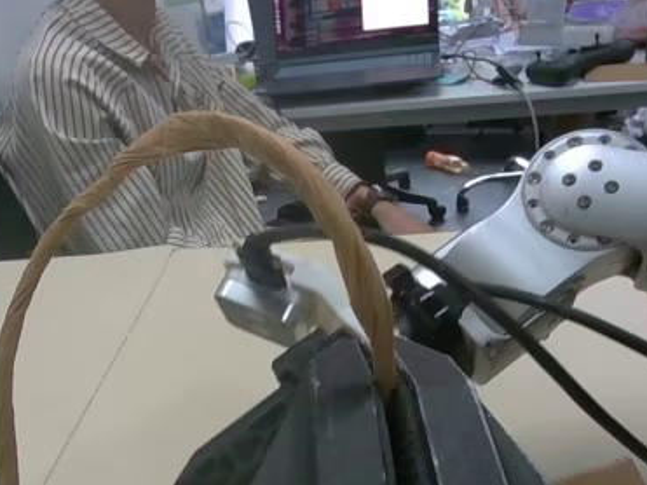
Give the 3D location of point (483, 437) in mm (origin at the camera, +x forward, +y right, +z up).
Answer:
(70, 16, -20)

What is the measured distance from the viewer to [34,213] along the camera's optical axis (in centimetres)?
108.5

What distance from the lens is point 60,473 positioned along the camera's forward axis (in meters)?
0.433

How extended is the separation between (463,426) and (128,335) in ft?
1.807

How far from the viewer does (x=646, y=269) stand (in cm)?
30.5

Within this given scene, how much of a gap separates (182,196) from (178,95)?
0.162m

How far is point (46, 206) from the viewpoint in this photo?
105.1 centimetres

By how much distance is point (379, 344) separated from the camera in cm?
8.2

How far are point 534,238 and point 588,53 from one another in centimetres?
114.7

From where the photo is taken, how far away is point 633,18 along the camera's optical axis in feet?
4.873

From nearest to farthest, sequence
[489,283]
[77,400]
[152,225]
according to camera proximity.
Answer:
[489,283] < [77,400] < [152,225]

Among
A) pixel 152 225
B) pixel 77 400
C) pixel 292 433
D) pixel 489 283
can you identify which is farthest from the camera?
pixel 152 225

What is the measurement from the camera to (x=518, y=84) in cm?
129.5

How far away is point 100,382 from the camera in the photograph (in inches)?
20.62

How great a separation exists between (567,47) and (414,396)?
1591 millimetres

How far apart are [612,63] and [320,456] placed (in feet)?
4.658

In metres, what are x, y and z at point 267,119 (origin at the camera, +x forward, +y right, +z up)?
(1.298, -0.104, 0.224)

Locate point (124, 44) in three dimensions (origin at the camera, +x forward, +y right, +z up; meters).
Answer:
(1.035, -0.294, 0.290)

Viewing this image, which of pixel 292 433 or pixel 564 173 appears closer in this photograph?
pixel 292 433

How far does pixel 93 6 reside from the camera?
3.374 ft

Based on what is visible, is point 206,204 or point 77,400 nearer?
point 77,400

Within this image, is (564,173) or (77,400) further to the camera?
(77,400)

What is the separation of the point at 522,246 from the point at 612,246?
3.8cm
